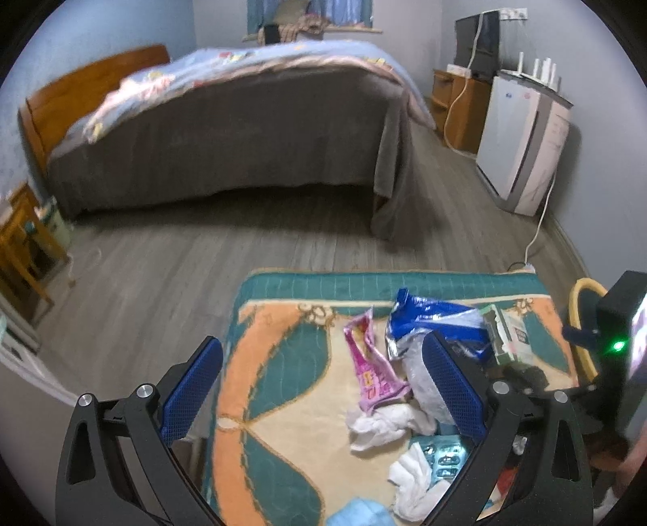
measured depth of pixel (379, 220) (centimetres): 73.8
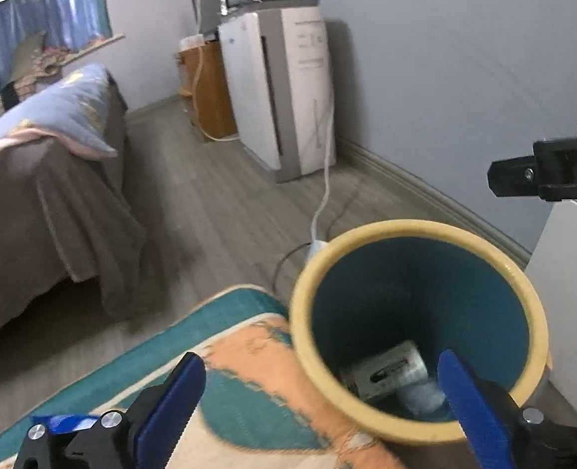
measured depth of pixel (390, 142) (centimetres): 85.1
